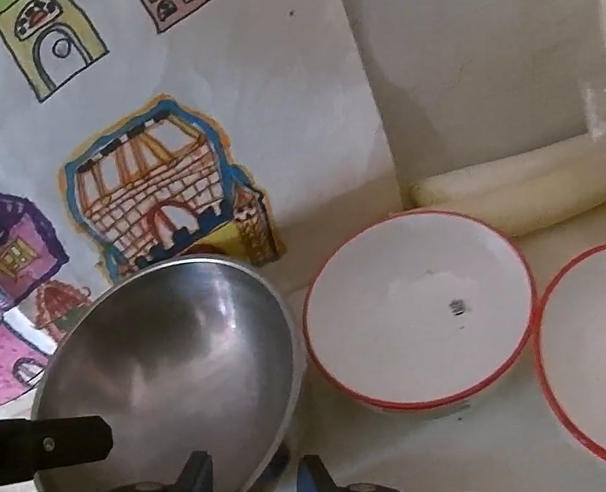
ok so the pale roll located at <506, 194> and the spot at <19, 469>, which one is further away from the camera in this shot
pale roll located at <506, 194>
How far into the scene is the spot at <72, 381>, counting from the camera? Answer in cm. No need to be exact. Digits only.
19
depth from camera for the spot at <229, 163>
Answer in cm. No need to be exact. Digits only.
21
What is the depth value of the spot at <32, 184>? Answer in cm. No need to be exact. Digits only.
19
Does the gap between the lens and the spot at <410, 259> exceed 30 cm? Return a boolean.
False
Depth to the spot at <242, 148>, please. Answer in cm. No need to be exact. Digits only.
21
